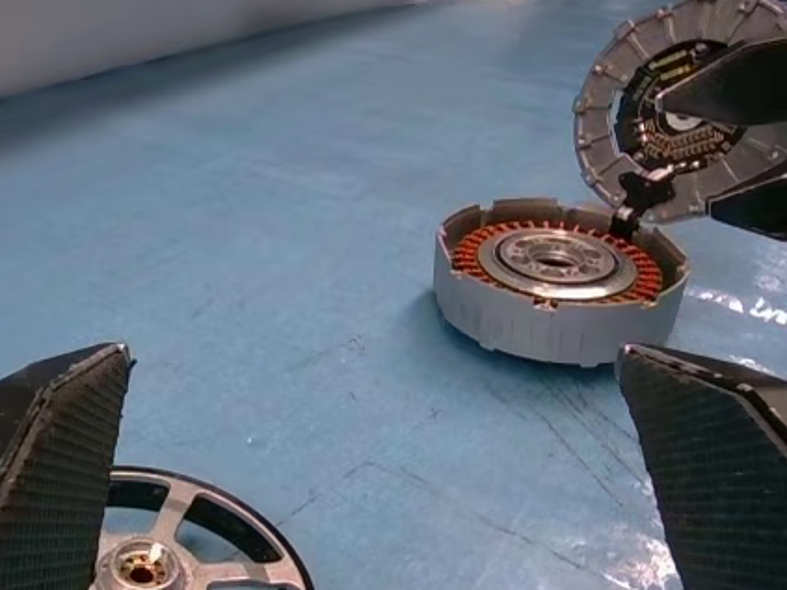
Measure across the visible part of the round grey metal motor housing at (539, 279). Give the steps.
Physical span ≈ 8.8 cm
Opposite edges: (434, 263), (680, 301)
Apparent span = √((680 - 434)² + (301 - 263)²) = 249 px
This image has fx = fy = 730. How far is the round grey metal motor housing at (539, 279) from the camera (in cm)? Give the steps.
Depth = focal length × physical span / apparent span = 730 × 8.8 / 249 = 25.8 cm
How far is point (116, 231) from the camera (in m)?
0.38
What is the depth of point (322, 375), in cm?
27.0
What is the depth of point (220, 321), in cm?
30.2
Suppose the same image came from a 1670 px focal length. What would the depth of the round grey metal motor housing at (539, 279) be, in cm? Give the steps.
Depth = focal length × physical span / apparent span = 1670 × 8.8 / 249 = 59.0 cm
